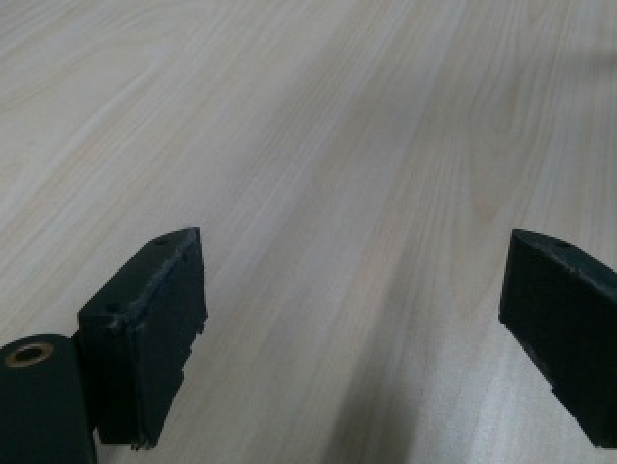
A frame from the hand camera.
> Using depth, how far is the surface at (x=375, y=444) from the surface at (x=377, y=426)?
0.2 inches or so.
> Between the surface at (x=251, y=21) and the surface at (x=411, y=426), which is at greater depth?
The surface at (x=251, y=21), it's more distant.
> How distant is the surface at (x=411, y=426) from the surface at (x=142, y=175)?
They're about 5.0 inches apart.
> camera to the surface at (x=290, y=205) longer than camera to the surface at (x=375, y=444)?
Yes
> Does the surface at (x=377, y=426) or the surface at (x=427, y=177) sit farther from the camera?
The surface at (x=427, y=177) is further.
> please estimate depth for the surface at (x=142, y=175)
6.6 inches, roughly.
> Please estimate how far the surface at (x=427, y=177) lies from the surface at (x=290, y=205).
Around 2.3 inches.
